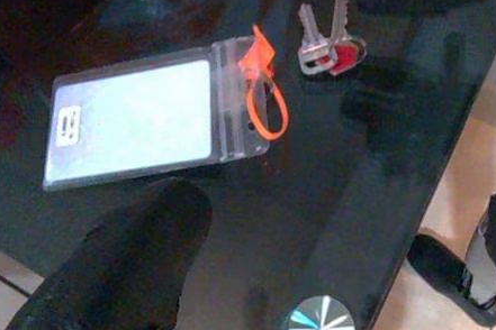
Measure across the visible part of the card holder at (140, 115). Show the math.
Physical size ≈ 10.3 cm
Opposite edges: (48, 132), (246, 97)
Size in pixels = √((246 - 48)² + (132 - 97)²) = 201 px
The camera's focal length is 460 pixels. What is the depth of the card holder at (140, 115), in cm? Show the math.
Distance from the camera = focal length × physical size / size in pixels = 460 × 10.3 / 201 = 23.6 cm
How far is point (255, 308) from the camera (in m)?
0.215
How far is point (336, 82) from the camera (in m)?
0.249
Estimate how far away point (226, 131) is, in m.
0.214
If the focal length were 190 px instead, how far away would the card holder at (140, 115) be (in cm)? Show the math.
Distance from the camera = focal length × physical size / size in pixels = 190 × 10.3 / 201 = 9.7 cm
